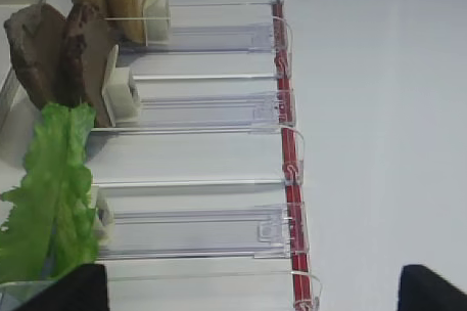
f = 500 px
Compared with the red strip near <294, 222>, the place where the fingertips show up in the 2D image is lower.
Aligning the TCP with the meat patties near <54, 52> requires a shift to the left.
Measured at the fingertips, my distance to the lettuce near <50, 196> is 0.177 m.
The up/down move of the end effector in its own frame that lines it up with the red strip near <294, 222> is 0.081 m down.
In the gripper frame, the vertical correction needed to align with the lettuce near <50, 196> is 0.033 m down.
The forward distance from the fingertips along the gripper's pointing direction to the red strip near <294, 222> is 0.205 m.
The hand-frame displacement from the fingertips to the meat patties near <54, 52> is 0.137 m left, 0.026 m up and 0.251 m forward.
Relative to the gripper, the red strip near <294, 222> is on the right.
